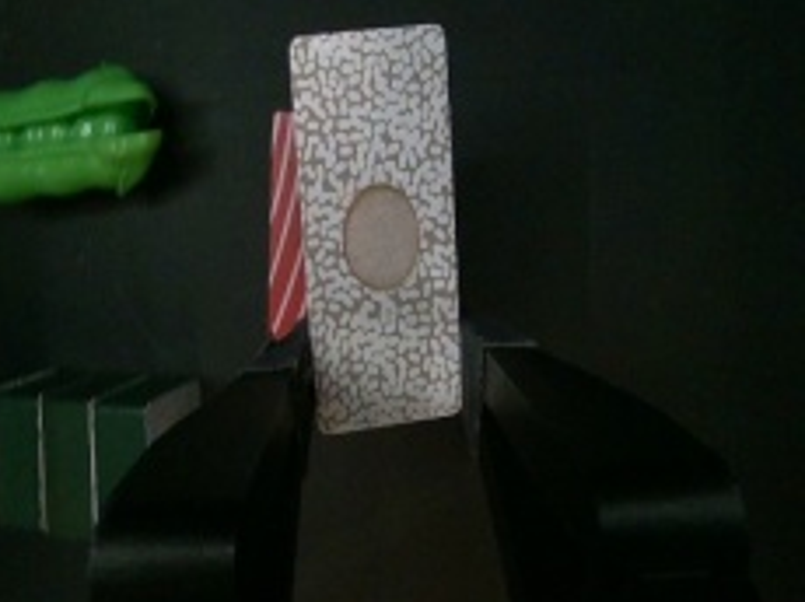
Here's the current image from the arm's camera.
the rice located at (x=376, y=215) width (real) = 0.034 meters.
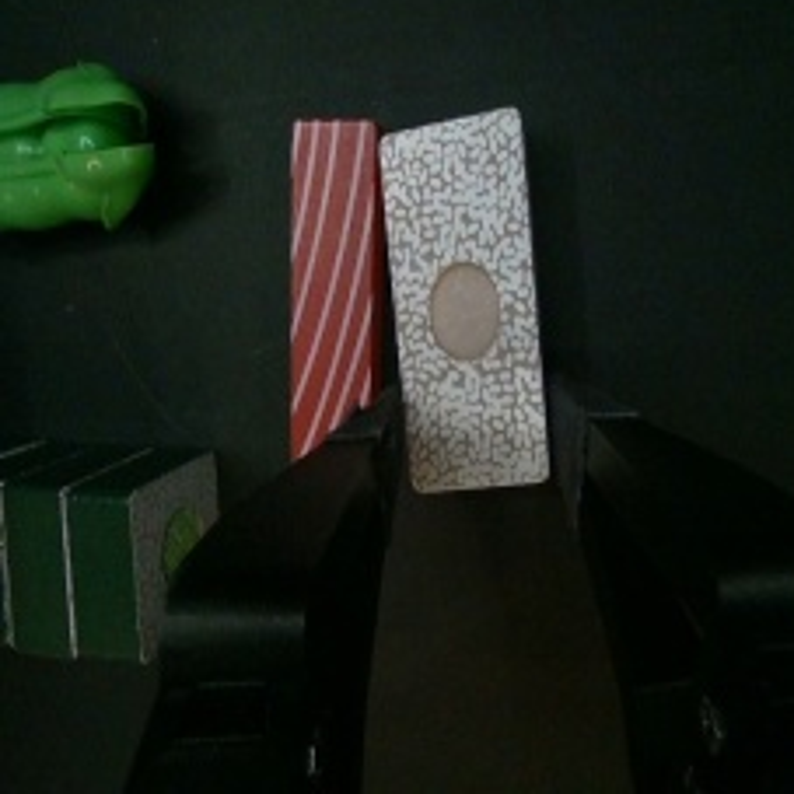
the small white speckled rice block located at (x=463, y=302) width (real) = 0.035 meters.
